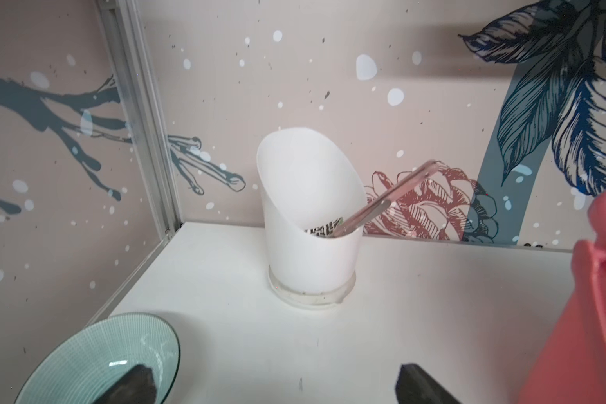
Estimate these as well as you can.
Q1. How far apart are the fingertips and the green bowl near column 80, row 363 in centimetres? Answer in JSON.
A1. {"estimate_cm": 22.6}

Q2. Must the jaws be moved left so they line up with the white cup near column 311, row 239? Answer in JSON.
A2. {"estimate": false}

Q3. How far is it, along the gripper's heading, from the fingertips to the white cup near column 311, row 239 in centimetres? Answer in JSON.
A3. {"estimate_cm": 16.5}

